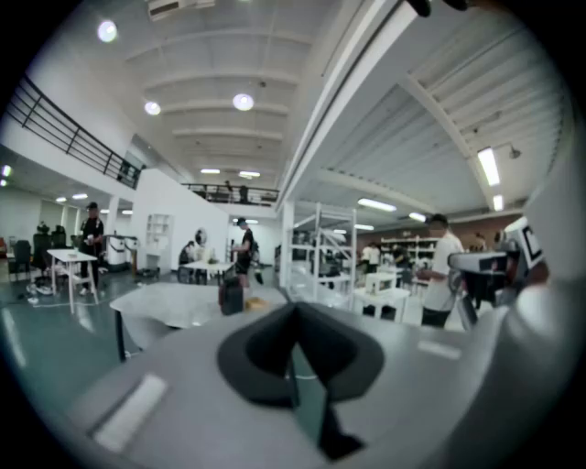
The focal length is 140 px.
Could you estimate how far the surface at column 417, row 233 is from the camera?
15.1 ft

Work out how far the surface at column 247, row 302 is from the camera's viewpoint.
2.7 ft

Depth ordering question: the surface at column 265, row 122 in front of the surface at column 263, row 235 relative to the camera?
Yep

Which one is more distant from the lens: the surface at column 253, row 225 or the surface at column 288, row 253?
The surface at column 253, row 225

